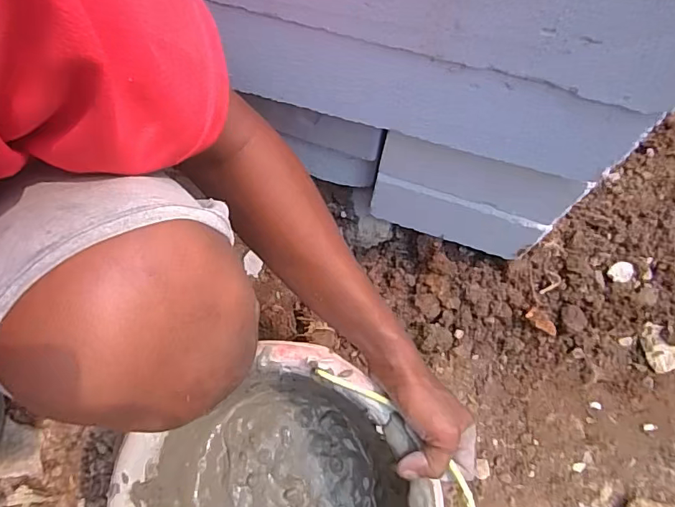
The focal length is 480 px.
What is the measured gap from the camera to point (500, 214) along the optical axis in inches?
20.63

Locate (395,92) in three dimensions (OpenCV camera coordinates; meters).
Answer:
(0.046, -0.131, 0.383)

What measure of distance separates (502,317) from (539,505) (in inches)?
8.97

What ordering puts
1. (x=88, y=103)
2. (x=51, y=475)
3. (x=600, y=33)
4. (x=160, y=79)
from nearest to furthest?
1. (x=88, y=103)
2. (x=160, y=79)
3. (x=600, y=33)
4. (x=51, y=475)

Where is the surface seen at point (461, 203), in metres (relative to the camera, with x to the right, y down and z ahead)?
(0.137, -0.056, 0.528)

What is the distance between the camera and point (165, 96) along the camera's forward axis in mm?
231

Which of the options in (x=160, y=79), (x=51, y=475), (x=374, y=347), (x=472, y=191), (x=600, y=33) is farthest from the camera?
(x=51, y=475)

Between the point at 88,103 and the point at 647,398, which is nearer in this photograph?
the point at 88,103

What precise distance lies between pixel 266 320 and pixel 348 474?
0.686 feet

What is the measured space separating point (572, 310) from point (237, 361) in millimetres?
520

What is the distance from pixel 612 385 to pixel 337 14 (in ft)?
1.95

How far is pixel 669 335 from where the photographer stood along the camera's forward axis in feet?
2.14

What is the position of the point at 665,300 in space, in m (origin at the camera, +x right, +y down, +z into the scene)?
(0.440, 0.062, 0.656)

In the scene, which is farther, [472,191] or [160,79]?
[472,191]

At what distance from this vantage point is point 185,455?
1.693ft

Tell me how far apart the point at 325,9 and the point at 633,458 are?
25.83 inches

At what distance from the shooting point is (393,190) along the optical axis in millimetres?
545

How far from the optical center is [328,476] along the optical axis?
546mm

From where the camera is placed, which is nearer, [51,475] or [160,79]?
[160,79]

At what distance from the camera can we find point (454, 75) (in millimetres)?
347

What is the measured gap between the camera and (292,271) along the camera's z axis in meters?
0.40

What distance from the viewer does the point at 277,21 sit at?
35.0 cm

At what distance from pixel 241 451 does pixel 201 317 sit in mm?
383
